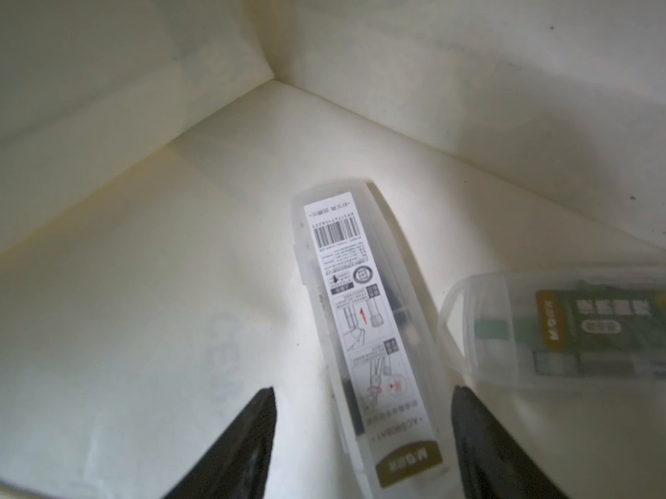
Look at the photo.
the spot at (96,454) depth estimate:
12.6 centimeters
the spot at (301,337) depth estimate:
13.5 centimeters
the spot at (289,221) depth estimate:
15.0 centimeters
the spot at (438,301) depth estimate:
13.2 centimeters
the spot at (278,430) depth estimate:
12.3 centimeters
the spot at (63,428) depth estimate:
13.0 centimeters
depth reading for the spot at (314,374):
13.0 centimeters
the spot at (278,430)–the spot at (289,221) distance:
9.0 centimeters
